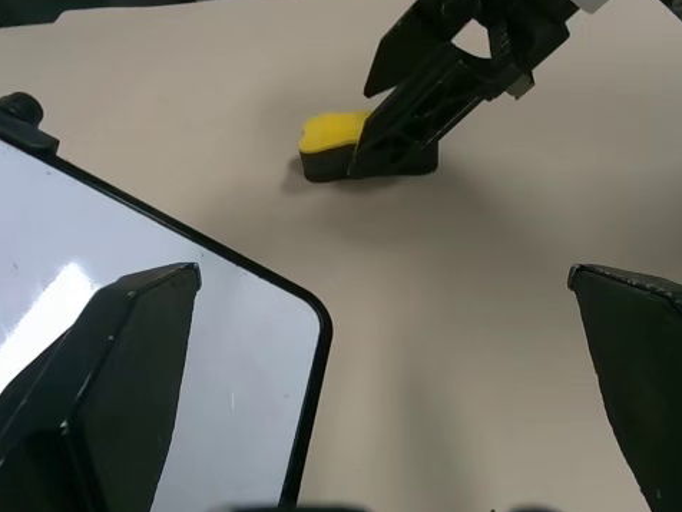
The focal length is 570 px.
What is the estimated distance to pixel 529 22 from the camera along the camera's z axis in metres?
0.208

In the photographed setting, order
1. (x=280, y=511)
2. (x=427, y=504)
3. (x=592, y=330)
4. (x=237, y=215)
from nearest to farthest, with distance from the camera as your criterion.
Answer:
(x=280, y=511)
(x=592, y=330)
(x=427, y=504)
(x=237, y=215)

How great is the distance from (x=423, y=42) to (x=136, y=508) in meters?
0.217

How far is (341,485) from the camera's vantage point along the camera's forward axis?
0.558ft

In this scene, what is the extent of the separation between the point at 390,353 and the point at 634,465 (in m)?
0.122

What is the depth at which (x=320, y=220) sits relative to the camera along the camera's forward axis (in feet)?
0.888

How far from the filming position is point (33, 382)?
0.063 m

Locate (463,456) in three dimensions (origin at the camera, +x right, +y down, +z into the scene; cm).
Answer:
(3.8, 6.2, 17.5)

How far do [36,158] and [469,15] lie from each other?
16.1cm

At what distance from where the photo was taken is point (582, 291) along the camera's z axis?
0.099m

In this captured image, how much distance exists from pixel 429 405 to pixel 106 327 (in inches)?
5.45

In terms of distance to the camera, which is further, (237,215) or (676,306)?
(237,215)

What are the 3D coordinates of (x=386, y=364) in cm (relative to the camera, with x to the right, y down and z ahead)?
(1.6, 3.8, 19.9)

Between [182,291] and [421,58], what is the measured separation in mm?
182

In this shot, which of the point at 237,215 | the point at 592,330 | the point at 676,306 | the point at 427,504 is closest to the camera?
the point at 676,306

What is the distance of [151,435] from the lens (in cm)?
7.7

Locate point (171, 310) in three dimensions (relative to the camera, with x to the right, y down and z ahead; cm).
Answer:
(-2.6, 0.8, 8.6)

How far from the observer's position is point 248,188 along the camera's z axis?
0.296m

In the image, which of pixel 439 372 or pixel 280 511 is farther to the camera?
pixel 439 372

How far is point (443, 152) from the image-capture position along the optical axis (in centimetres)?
29.7

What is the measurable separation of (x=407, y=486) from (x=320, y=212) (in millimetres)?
142

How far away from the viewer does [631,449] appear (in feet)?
0.276

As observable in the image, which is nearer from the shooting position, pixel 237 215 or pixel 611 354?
pixel 611 354
